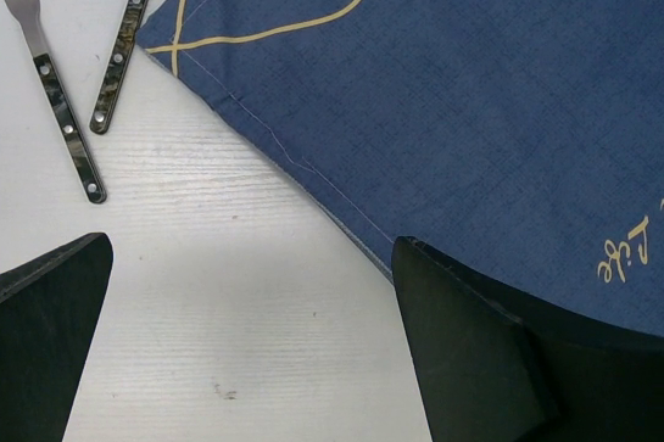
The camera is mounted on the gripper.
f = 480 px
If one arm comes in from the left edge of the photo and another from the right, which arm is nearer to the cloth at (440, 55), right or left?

right

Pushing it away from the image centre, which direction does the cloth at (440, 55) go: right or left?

right

